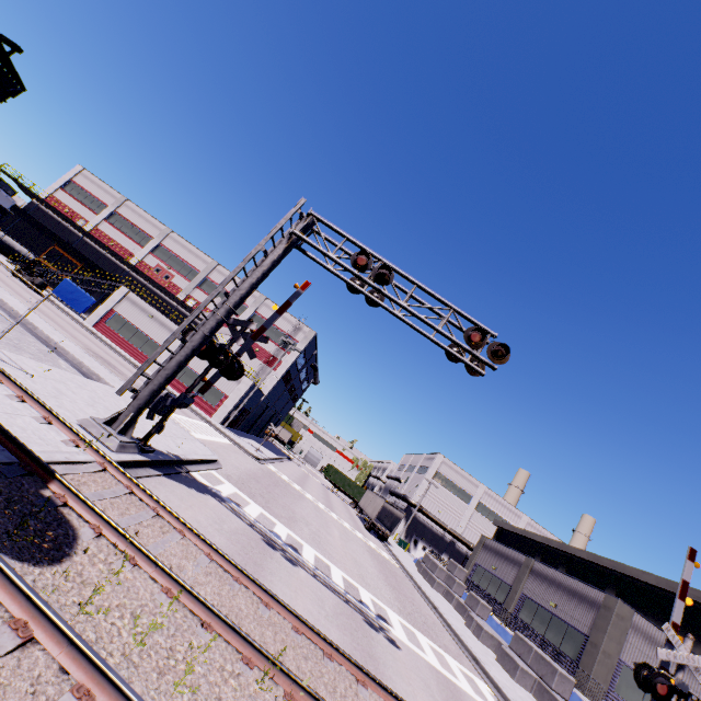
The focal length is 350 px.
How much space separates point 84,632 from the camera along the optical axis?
154 inches

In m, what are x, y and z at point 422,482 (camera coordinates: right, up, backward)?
(11.41, -20.99, -55.75)

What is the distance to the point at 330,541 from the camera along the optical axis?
19312mm

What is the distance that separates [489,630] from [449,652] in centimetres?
868

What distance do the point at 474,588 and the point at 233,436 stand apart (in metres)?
23.8

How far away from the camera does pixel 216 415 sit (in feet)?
107

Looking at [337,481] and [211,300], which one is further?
[337,481]

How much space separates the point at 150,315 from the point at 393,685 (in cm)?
3579

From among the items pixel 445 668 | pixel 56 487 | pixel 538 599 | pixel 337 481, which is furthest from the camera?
pixel 337 481

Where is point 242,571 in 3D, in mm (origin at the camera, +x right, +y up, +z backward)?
(-2282, -4669, -7414)

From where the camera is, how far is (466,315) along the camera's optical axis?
11.0m

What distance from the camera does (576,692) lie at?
16.8 m

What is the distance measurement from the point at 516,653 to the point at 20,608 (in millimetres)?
24926

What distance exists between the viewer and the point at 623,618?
1881 cm

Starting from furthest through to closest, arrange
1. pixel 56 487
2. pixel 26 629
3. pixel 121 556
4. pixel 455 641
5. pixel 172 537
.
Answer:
pixel 455 641 > pixel 172 537 > pixel 56 487 > pixel 121 556 > pixel 26 629

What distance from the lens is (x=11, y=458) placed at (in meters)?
5.66

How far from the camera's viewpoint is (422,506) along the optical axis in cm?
5353

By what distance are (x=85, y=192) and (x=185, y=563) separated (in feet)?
192

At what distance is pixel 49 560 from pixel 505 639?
27224 millimetres

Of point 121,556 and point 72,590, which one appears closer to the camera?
point 72,590

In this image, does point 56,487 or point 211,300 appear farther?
point 211,300

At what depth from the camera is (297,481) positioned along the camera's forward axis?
36812 mm

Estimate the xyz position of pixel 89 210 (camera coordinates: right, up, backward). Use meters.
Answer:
(-34.91, 18.66, -46.84)
